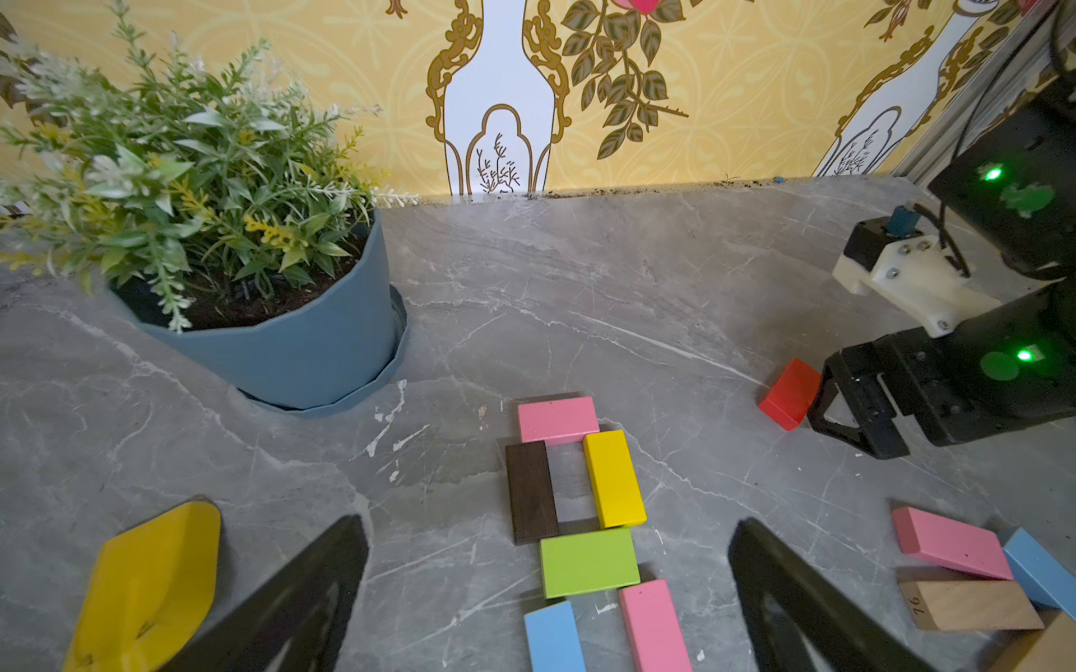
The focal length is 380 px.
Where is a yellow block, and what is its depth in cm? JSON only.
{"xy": [613, 477], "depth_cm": 26.5}
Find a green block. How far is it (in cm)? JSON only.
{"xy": [588, 561], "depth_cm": 23.5}
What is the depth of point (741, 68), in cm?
44.1
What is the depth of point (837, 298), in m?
0.412
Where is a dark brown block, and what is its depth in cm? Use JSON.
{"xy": [531, 492], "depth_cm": 25.6}
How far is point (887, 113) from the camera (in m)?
0.536
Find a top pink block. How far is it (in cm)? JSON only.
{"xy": [558, 419], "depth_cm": 28.7}
